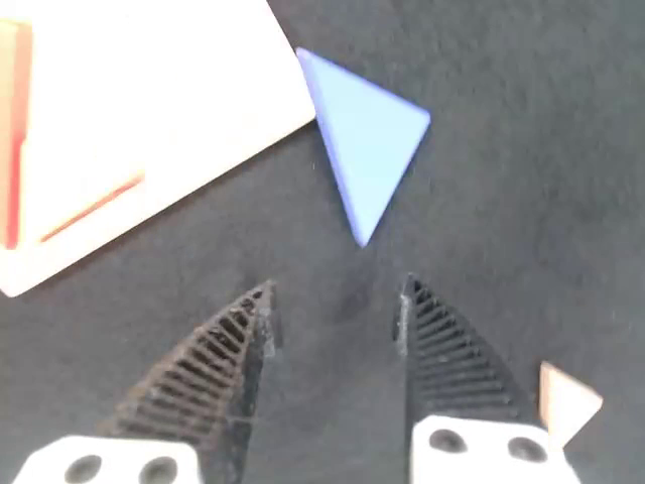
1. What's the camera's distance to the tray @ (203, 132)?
15.0cm.
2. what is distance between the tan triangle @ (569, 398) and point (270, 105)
17.8cm.
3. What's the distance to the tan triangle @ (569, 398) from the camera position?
20.2cm.
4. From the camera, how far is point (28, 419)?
18.6cm.
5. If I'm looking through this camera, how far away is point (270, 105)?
15.0cm.
